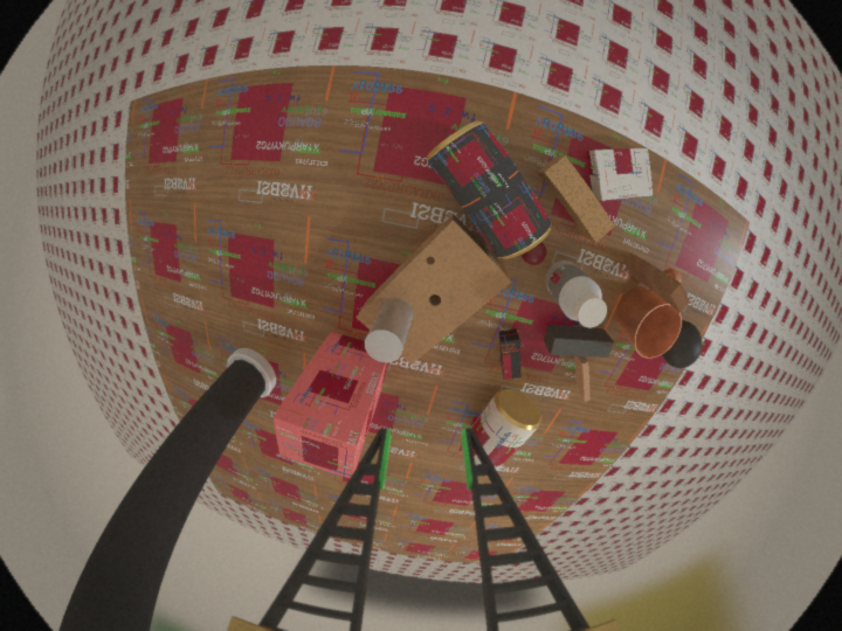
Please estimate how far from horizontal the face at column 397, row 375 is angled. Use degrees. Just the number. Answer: 0
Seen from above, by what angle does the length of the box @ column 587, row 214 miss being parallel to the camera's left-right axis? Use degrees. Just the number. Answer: 45
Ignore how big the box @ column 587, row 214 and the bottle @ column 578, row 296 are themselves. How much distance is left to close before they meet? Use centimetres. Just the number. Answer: 3.4
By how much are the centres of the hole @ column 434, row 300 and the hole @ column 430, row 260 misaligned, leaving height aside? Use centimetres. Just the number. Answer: 4.2
